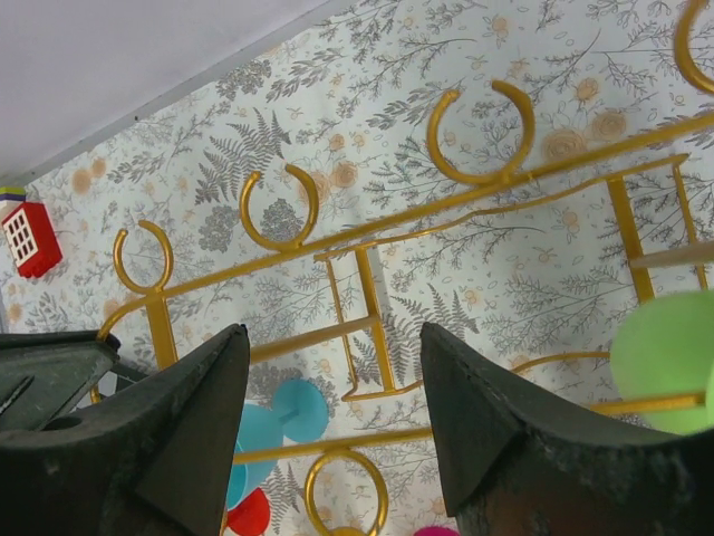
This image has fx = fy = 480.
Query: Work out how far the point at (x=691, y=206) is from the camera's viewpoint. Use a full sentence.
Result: The distance from the camera to the point at (x=691, y=206) is 424 mm.
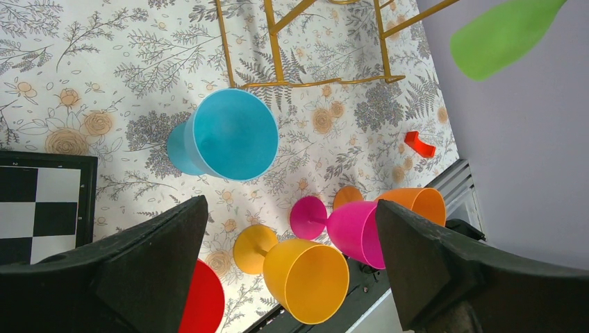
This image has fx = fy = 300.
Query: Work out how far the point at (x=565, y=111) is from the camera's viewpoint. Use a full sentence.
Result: The distance from the camera to the point at (x=565, y=111) is 578 mm.
